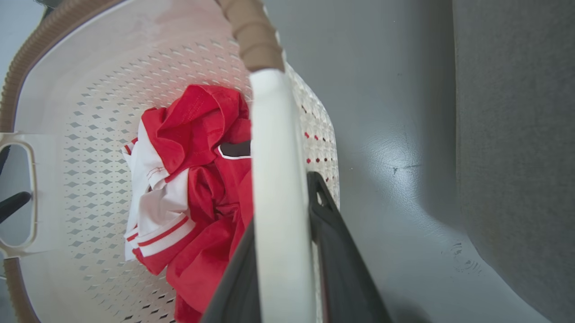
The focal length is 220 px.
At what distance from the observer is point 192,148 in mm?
204

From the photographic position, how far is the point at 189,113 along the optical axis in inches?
7.66
